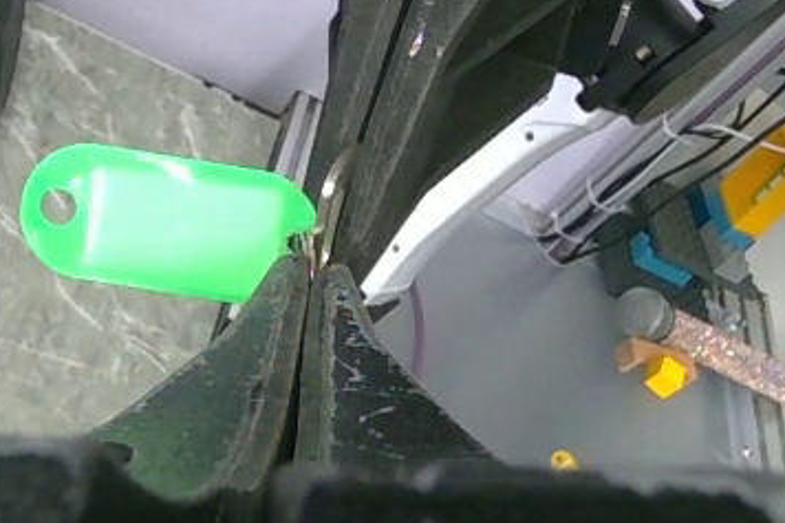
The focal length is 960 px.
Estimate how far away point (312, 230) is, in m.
0.16
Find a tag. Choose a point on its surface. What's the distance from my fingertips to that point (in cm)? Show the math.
Where the fingertips would meet: pixel (315, 279), depth: about 14.9 cm
Tag: pixel (153, 221), depth: about 14.8 cm
Ahead = object depth - fingertip depth = 14.8 - 14.9 = -0.1 cm
Right of the fingertips: about -2.5 cm
Down from the fingertips: about -0.9 cm
Distance = sqrt(ahead^2 + right^2 + down^2) = sqrt((-0.1)^2 + (-2.5)^2 + (-0.9)^2) = 2.7 cm
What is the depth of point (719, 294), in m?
1.00
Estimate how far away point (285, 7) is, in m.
0.85
